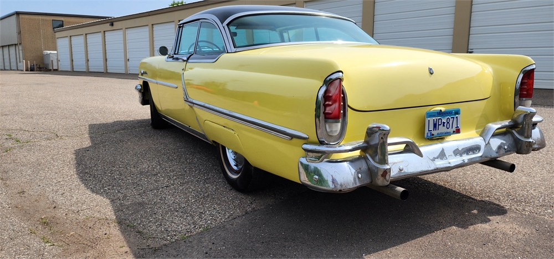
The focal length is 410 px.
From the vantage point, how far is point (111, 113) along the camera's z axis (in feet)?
25.0

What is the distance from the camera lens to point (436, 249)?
2.39 meters

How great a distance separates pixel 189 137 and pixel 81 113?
339 centimetres

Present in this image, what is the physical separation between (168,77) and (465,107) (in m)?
3.09

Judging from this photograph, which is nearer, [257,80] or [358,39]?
[257,80]

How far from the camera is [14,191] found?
11.3ft

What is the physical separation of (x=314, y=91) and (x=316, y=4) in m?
13.7

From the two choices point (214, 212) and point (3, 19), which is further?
point (3, 19)

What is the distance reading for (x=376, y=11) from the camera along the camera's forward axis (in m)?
13.2

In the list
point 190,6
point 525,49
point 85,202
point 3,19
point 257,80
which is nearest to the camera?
point 257,80

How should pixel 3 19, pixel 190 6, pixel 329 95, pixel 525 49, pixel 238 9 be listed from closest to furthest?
pixel 329 95 < pixel 238 9 < pixel 525 49 < pixel 190 6 < pixel 3 19

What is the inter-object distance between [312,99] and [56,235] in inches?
73.3

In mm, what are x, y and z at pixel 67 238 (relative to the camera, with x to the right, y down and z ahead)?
(-1326, 690, 2596)

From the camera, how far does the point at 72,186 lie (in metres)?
3.57

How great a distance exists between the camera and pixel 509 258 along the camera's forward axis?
2.29 m

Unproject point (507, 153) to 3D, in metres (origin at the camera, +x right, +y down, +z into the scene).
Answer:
(1.56, 0.16, 2.79)

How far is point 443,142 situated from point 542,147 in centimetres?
89

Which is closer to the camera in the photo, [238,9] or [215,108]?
[215,108]

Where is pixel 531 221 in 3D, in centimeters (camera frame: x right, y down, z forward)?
(172, 62, 277)

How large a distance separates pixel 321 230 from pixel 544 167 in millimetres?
2666

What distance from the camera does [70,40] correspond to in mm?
31484

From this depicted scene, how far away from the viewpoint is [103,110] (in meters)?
8.06

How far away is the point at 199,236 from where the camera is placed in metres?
2.63
